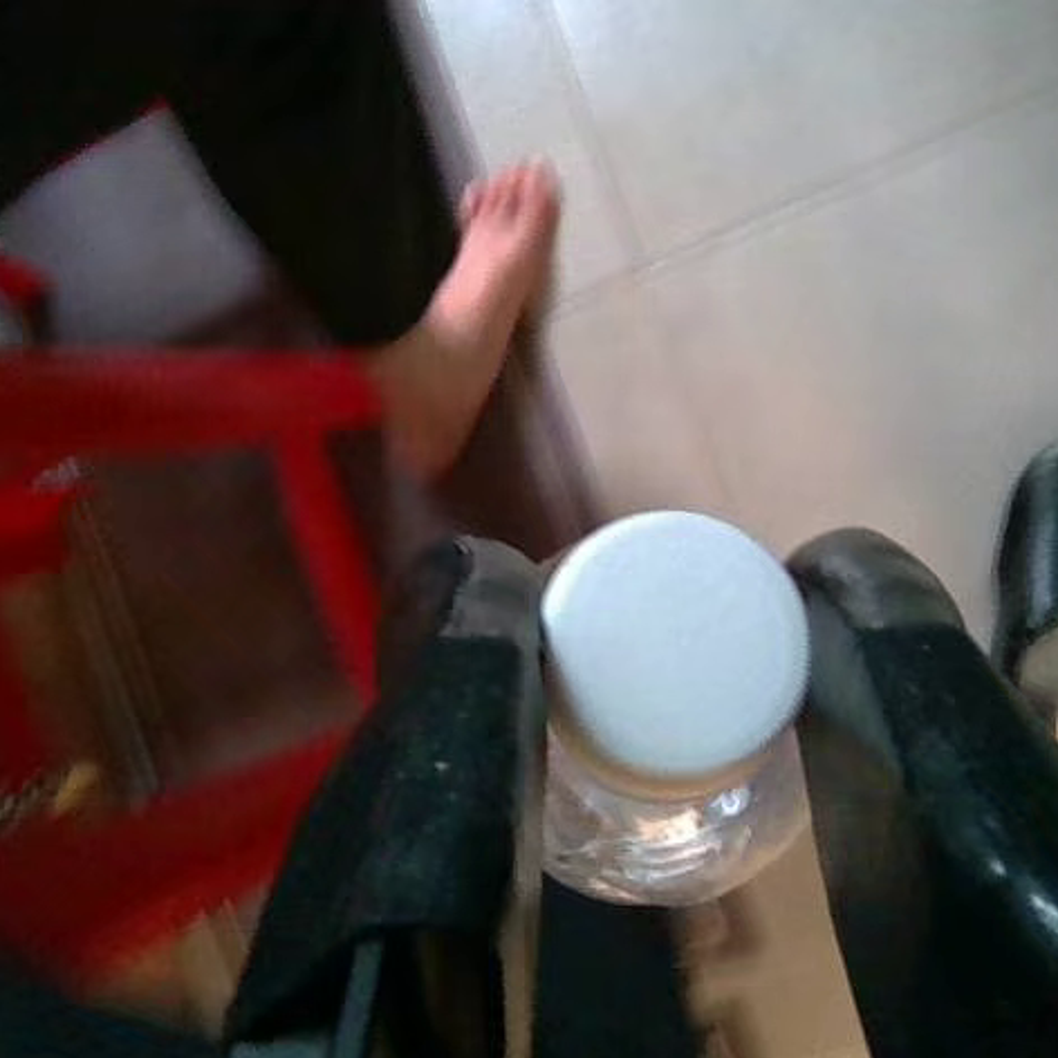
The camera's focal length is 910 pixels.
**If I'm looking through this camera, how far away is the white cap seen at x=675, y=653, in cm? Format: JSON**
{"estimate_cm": 8.6}

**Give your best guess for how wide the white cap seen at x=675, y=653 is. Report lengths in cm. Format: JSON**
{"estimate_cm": 2.5}

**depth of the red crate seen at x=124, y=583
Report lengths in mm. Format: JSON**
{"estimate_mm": 814}

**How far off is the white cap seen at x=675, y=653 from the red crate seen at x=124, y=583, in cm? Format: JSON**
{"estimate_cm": 85.4}

